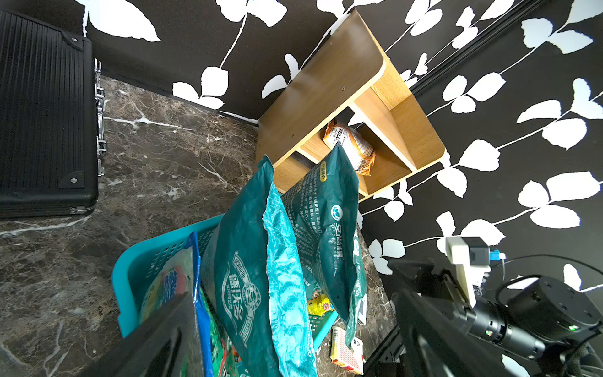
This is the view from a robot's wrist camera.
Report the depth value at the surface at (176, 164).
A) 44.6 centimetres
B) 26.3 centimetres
A

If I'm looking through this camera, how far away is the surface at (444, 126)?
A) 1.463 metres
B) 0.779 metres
B

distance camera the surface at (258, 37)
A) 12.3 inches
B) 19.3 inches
B

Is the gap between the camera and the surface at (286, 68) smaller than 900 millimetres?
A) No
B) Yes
B

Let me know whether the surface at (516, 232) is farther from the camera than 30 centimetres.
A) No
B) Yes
B

